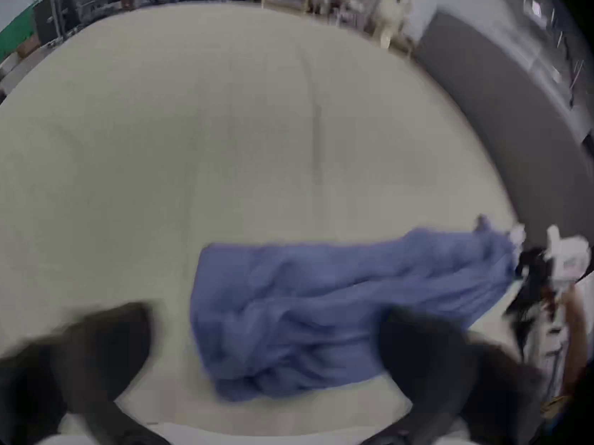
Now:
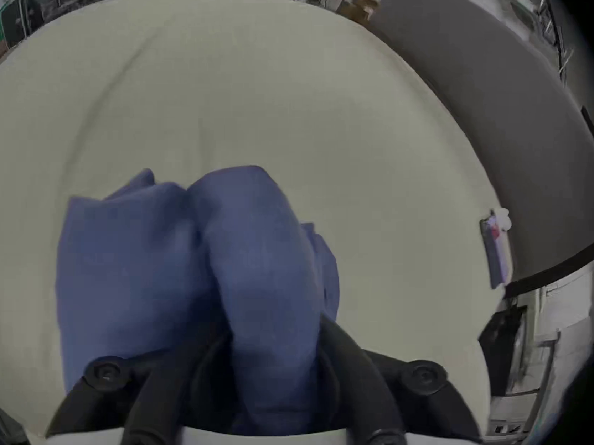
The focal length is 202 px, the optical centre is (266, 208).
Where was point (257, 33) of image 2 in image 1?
[383, 98]
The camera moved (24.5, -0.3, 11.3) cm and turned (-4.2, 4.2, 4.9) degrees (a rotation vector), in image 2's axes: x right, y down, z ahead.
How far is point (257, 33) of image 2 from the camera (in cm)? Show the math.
In image 1: (383, 98)
Lens distortion: too large to triangulate
Depth by eye ≈ 27.4 cm
